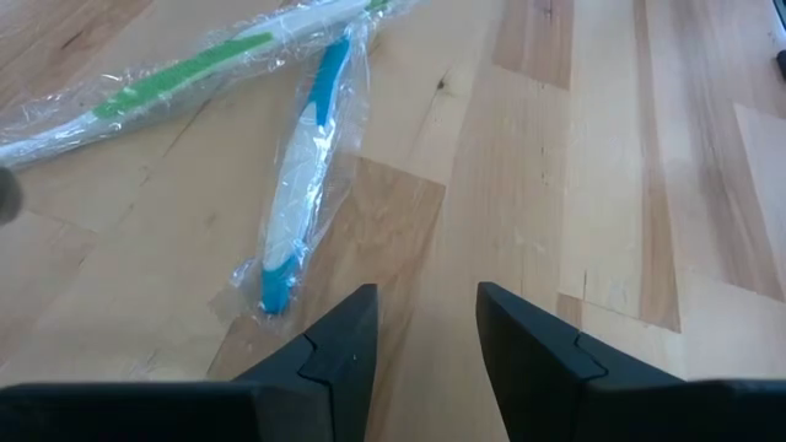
fingertip distance (the blue-and-white toothbrush @ <307, 157>) (centimeters) = 5.9
